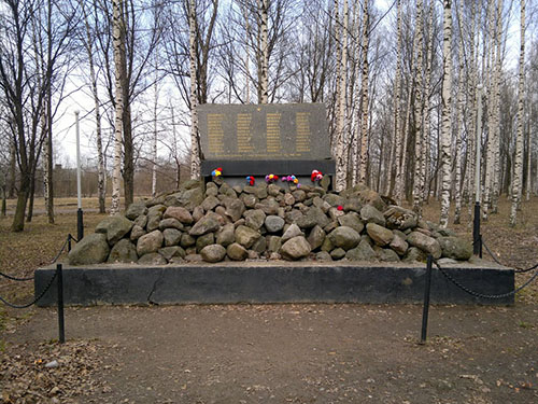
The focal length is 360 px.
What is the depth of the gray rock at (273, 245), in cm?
604.7
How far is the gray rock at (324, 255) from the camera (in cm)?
581.6
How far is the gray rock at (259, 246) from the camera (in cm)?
600.0
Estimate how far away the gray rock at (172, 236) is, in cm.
596.1
